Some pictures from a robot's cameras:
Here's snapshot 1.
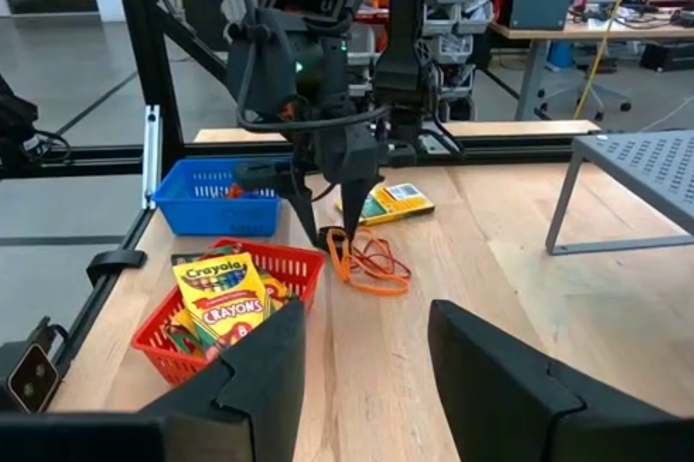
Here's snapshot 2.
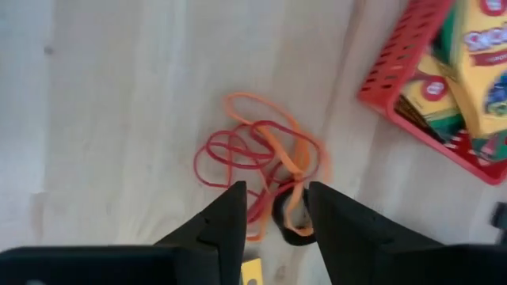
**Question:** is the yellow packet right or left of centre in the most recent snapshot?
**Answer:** right

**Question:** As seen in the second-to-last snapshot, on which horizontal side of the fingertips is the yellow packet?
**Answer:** left

